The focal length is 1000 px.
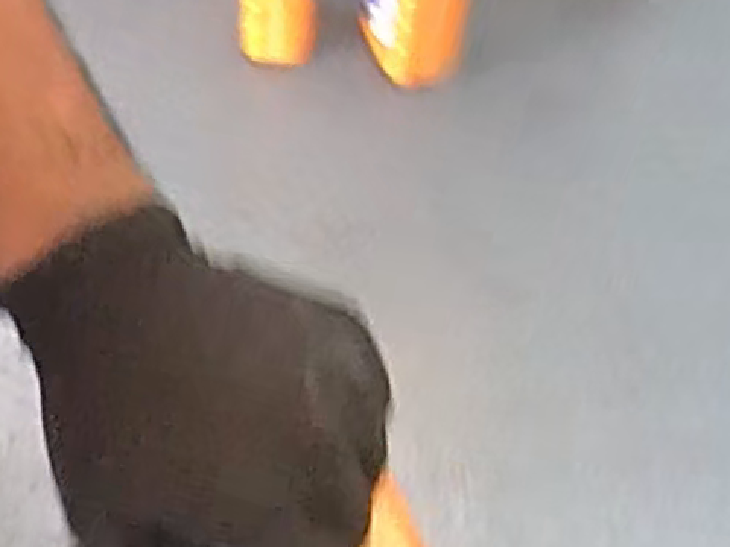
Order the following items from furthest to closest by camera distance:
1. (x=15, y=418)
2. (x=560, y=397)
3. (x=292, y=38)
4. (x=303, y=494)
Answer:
(x=292, y=38)
(x=560, y=397)
(x=15, y=418)
(x=303, y=494)

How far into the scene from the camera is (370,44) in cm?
90.8

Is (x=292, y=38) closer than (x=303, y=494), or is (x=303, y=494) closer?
(x=303, y=494)

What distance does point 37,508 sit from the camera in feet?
1.972

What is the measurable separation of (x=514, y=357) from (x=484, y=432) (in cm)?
5.7

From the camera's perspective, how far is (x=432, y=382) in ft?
2.246

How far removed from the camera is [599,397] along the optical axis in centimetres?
70.9

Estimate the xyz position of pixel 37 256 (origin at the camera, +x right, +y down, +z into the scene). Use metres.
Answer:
(-0.096, -0.005, 0.287)

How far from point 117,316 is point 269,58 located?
2.088 feet

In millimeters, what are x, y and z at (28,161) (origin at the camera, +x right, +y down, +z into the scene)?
(-95, -32, 276)

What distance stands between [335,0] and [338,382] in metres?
0.757

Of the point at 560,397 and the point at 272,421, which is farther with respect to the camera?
the point at 560,397

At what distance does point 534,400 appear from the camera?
2.283ft

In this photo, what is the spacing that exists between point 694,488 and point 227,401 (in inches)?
18.89

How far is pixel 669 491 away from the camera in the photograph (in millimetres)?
682

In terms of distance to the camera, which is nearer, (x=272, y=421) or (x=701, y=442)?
(x=272, y=421)

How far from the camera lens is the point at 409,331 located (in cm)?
70.9

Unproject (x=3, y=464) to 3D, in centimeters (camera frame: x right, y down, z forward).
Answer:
(-22.8, 12.3, 61.2)

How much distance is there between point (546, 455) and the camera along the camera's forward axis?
2.232 ft

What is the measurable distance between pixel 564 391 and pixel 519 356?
0.117ft

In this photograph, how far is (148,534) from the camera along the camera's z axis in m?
0.278

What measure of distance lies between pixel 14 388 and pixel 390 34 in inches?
17.89

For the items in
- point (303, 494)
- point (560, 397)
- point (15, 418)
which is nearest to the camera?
point (303, 494)
